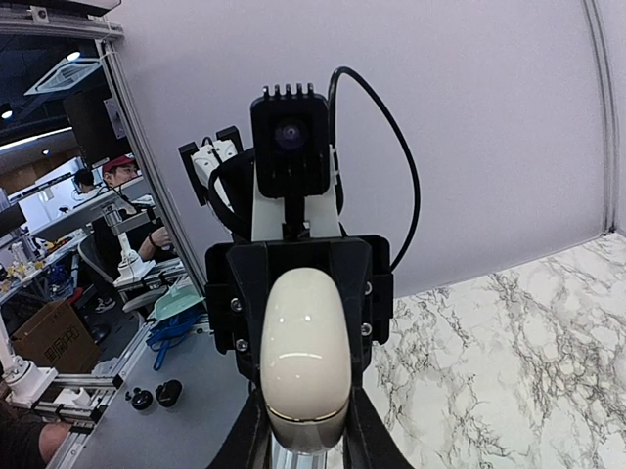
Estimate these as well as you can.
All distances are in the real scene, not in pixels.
The spot at column 135, row 400 and the spot at column 100, row 163 sit about 57.2 centimeters from each other.
The spot at column 100, row 163 is at a depth of 73.9 centimeters.
Measured from the camera, the closer of the spot at column 388, row 73 and the spot at column 487, row 344 is the spot at column 487, row 344.
Comparing the spot at column 135, row 400 and the spot at column 81, row 137, the smaller distance from the camera belongs to the spot at column 135, row 400.
The actual distance between the spot at column 558, row 245 and the spot at column 81, row 137 is close to 120.6 centimeters.
The spot at column 133, row 122 appears at a camera distance of 62.9 centimeters.
